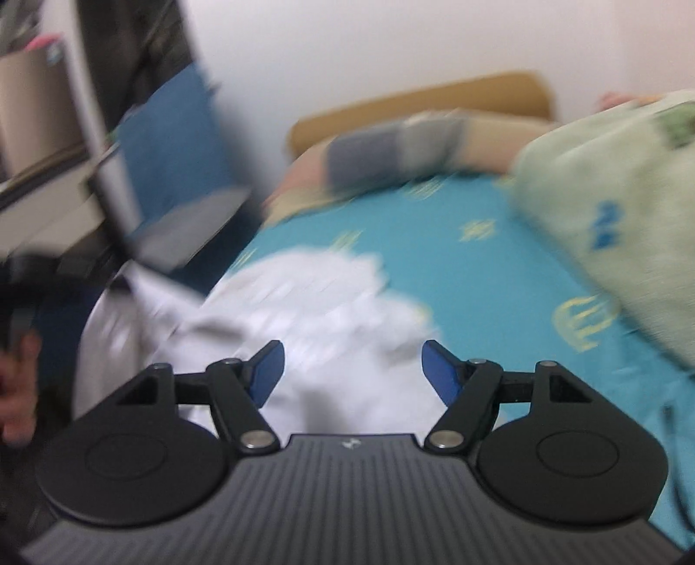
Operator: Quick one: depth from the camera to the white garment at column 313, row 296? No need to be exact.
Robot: 37 cm
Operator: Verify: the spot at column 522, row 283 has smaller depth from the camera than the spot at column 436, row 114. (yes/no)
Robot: yes
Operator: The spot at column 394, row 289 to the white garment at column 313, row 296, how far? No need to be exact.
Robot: 9 cm
